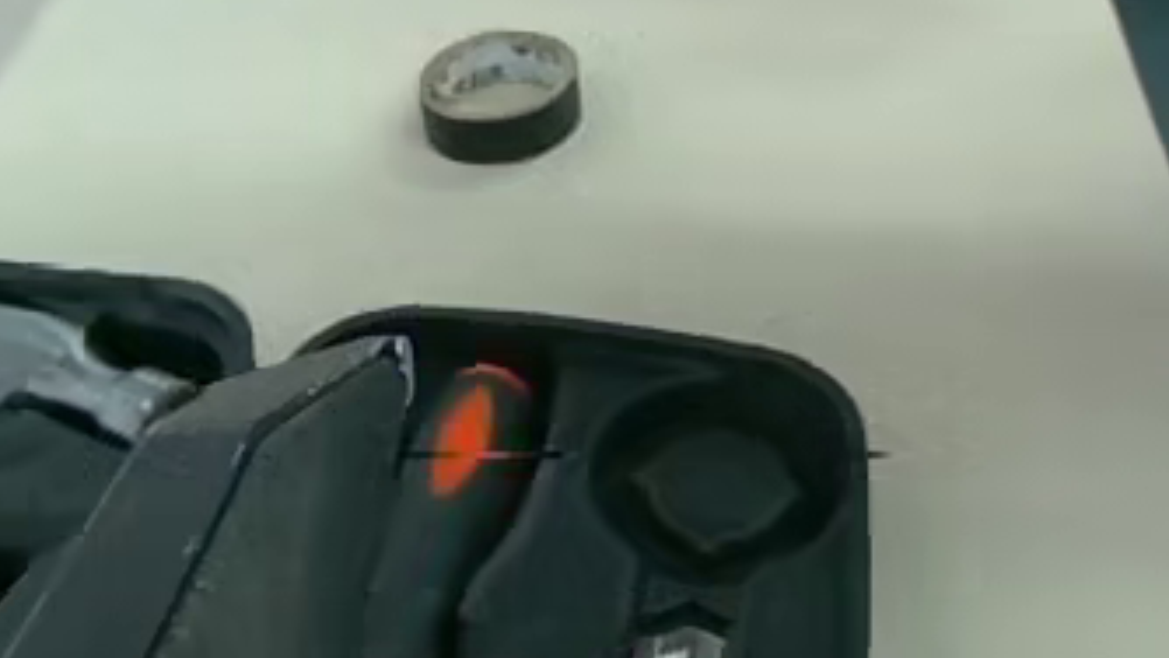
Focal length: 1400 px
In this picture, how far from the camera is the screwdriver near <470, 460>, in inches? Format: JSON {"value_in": 12.0}
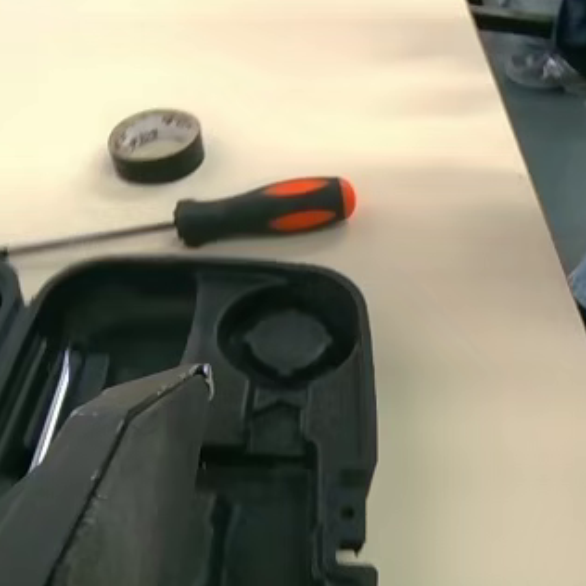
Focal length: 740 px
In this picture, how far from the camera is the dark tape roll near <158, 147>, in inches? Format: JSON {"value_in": 15.9}
